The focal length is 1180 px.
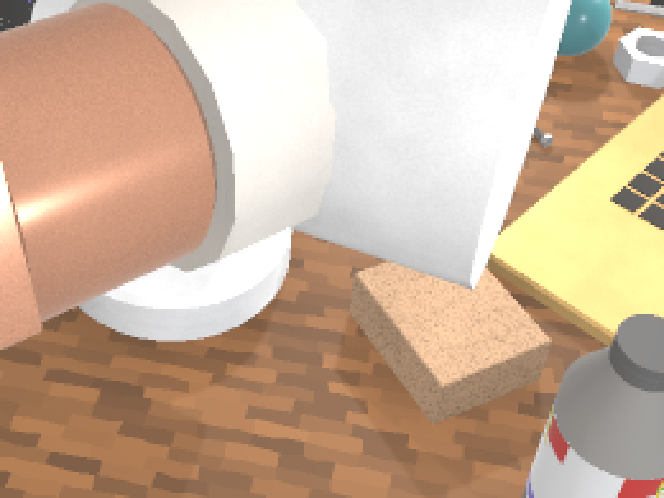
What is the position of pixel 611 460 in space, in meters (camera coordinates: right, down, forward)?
(0.114, 0.087, 0.526)

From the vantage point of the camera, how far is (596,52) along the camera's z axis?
0.869m

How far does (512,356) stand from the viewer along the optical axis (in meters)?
0.631

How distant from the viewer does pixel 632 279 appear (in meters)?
0.705

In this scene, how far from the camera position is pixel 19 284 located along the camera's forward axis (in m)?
0.249

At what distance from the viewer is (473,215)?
30.2cm

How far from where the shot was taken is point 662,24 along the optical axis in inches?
35.36

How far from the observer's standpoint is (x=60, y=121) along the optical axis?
0.851ft

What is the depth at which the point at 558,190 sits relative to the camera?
0.750 meters

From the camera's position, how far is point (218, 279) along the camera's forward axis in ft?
2.116

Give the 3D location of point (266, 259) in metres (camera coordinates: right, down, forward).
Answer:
(-0.036, 0.006, 0.658)
